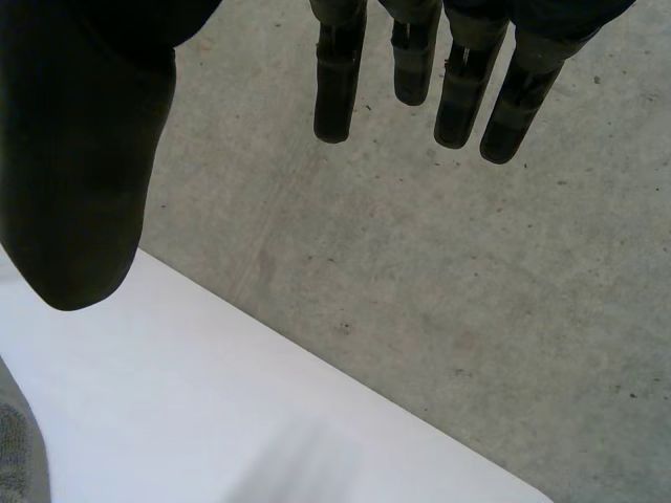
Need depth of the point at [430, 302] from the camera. 68.6 cm or so.
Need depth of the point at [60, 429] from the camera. 35.7 cm or so.
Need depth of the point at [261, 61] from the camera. 72.4 cm or so.
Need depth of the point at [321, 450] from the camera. 51.3 cm or so.
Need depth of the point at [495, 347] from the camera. 66.5 cm or so.
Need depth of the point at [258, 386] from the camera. 56.6 cm or so.
